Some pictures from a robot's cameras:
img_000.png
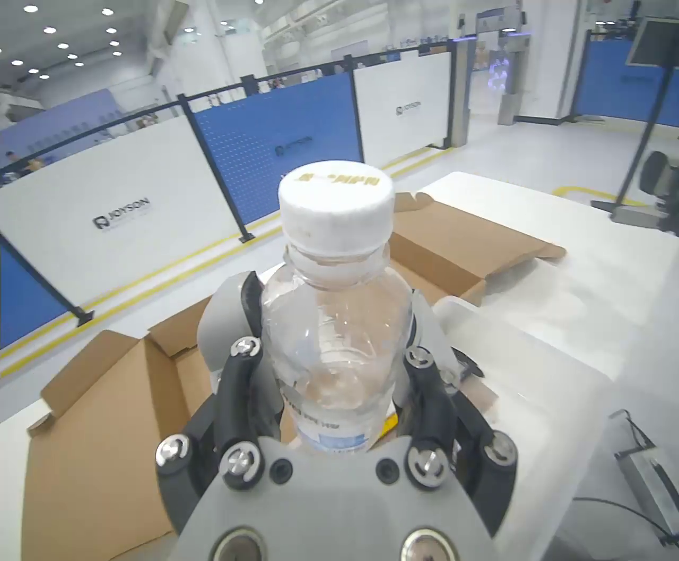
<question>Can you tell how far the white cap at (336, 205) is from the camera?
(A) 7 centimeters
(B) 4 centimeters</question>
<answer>A</answer>
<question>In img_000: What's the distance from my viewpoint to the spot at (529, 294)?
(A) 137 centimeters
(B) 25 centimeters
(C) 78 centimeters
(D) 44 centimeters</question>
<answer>D</answer>
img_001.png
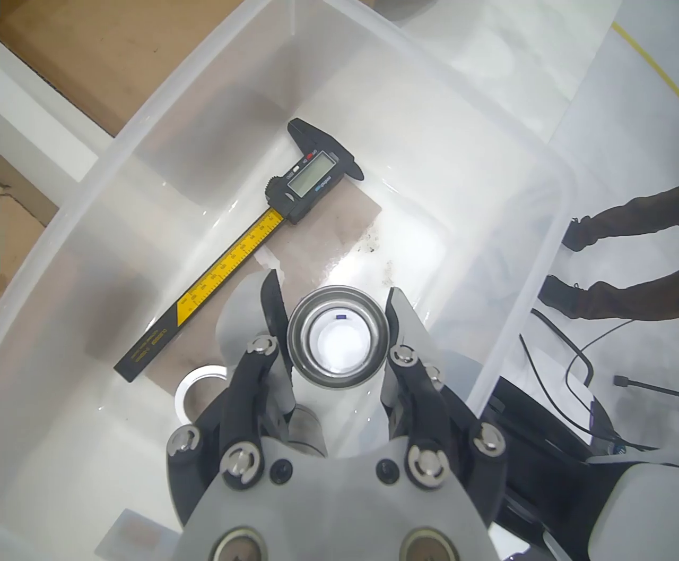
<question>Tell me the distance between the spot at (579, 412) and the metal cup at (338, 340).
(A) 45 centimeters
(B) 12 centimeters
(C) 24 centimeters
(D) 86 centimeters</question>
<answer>D</answer>
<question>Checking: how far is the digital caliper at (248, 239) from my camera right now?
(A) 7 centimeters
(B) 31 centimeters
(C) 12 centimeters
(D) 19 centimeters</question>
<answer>D</answer>
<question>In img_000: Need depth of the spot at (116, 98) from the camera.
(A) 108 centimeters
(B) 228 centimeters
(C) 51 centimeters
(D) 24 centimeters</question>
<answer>B</answer>
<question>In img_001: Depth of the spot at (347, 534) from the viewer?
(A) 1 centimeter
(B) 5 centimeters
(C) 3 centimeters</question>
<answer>B</answer>
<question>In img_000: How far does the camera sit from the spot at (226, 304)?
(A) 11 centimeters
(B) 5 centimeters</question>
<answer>A</answer>
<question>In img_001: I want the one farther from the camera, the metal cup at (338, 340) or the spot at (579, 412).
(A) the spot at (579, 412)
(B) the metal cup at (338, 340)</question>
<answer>A</answer>
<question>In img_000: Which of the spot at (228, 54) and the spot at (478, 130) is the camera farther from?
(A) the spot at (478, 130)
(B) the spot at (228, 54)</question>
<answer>A</answer>
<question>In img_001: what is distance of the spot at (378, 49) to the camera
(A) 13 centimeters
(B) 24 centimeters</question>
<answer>A</answer>
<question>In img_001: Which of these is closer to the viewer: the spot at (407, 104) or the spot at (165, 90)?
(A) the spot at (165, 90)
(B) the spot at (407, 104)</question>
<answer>A</answer>
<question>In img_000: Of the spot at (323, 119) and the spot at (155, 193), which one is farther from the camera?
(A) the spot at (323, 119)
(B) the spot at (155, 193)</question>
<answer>A</answer>
